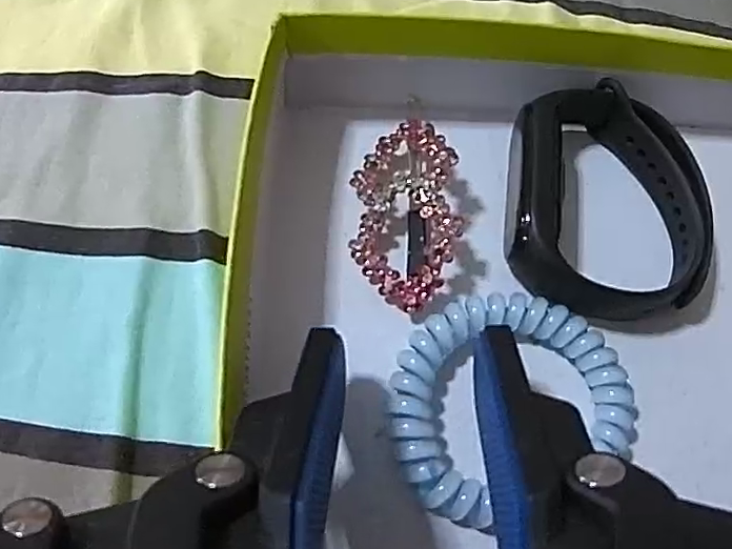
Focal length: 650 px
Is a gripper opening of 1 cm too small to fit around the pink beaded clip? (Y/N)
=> Y
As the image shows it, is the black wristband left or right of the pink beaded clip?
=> Right
